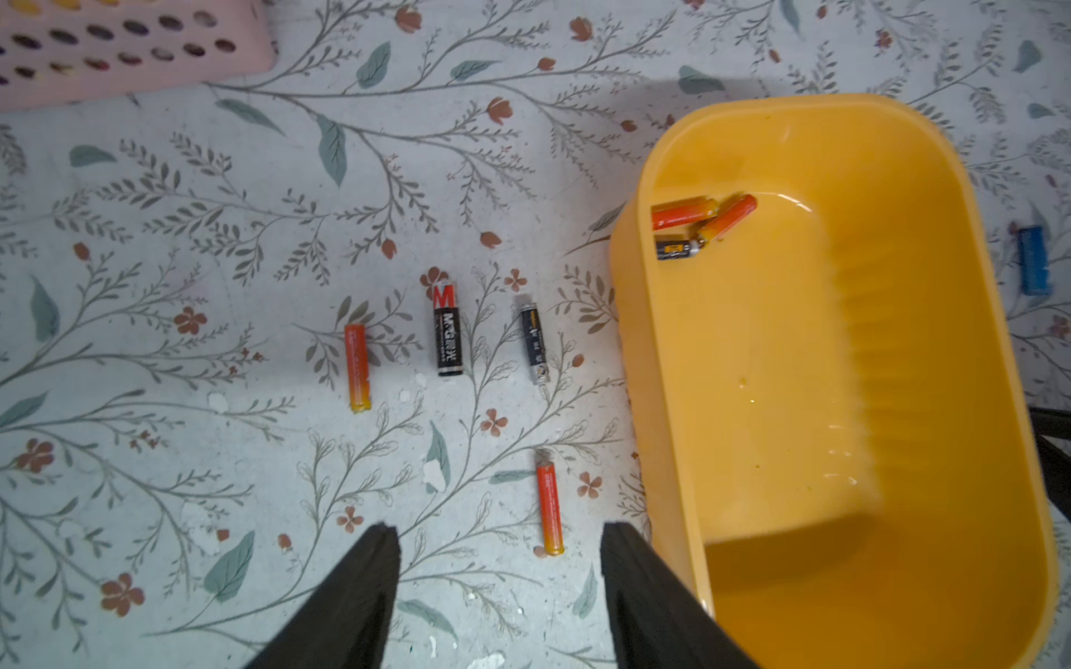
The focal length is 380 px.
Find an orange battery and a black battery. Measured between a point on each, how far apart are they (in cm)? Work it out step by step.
Orange battery: at (355, 330), depth ≈ 19.6 cm
Black battery: at (444, 291), depth ≈ 20.0 cm
Offset across the image ≈ 5.0 cm
Depth offset = 20.0 - 19.6 = 0.4 cm
Straight-line distance = √(offset across the image² + depth offset²) = √(5.0² + 0.4²) = 5.0 cm
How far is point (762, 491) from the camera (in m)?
0.208
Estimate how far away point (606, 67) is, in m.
0.231
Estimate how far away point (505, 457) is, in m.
0.206
